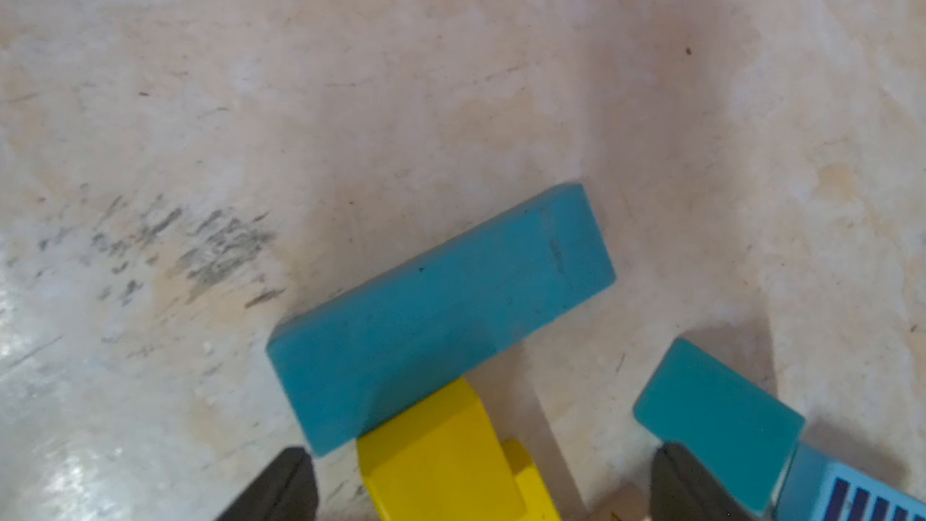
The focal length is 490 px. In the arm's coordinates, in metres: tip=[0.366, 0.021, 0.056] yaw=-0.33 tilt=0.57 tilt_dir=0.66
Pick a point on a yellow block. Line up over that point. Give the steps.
Yellow block: at (436, 472)
Where the gripper would land: (455, 430)
Error right in the image ≈ -0.005 m
Error up in the image ≈ -0.008 m
Image right, in the arm's axes = (cos(yaw), sin(yaw)) = (cos(-0.33), sin(-0.33)) = (0.946, -0.324)
Image up, in the arm's axes = (-sin(yaw), cos(yaw)) = (0.324, 0.946)
Move = error right · image right + error up · image up = -0.005 · (0.946, -0.324) + (-0.008) · (0.324, 0.946) = (-0.007, -0.006) m
New position = tip + move = (0.366, 0.021) + (-0.007, -0.006) = (0.359, 0.015) m
Distance to move = √((-0.007)² + (-0.006)²) = 0.009 m
Lined up already (within 0.02 m)? 0.009 < 0.02, so yes
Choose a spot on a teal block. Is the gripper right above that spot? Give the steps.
Teal block: at (702, 408)
Where the gripper would land: (455, 430)
Error right in the image ≈ 0.084 m
Error up in the image ≈ -0.013 m, after correcting for the viewing angle (in raw pixels, the point is above the landing spot)
Image right, in the arm's axes = (cos(yaw), sin(yaw)) = (cos(-0.33), sin(-0.33)) = (0.946, -0.324)
Image up, in the arm's axes = (-sin(yaw), cos(yaw)) = (0.324, 0.946)
Move = error right · image right + error up · image up = 0.084 · (0.946, -0.324) + (-0.013) · (0.324, 0.946) = (0.075, -0.040) m
New position = tip + move = (0.366, 0.021) + (0.075, -0.040) = (0.441, -0.019) m
Distance to move = √(0.075² + (-0.040)²) = 0.085 m
Lined up (within 0.02 m)? 0.085 ≥ 0.02, so no
